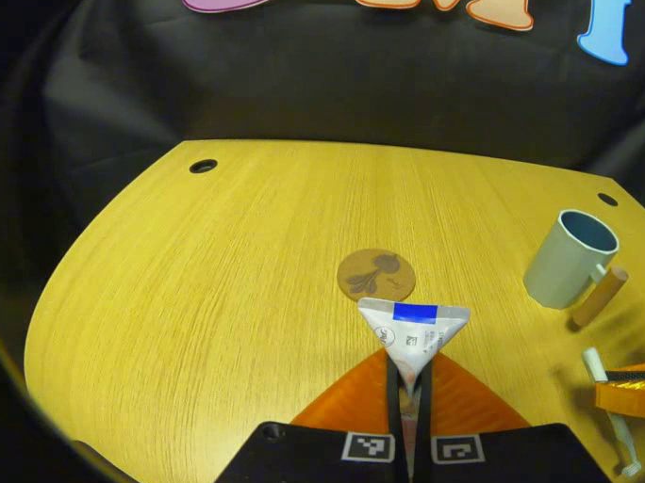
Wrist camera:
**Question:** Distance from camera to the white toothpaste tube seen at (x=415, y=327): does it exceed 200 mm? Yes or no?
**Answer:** No.

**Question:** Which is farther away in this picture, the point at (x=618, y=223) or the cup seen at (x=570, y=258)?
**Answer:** The point at (x=618, y=223).

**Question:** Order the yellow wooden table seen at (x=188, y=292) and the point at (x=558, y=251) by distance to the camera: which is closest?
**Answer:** The point at (x=558, y=251).

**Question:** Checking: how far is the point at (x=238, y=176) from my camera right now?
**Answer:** 489 mm.

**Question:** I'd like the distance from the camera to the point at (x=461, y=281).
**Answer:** 290 mm.

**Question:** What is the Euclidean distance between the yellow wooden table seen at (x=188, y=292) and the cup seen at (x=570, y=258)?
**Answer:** 371 mm.

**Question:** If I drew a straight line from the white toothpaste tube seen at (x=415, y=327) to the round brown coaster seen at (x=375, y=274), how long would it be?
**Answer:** 182 mm.

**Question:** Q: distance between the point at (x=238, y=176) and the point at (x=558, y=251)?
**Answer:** 472 mm.

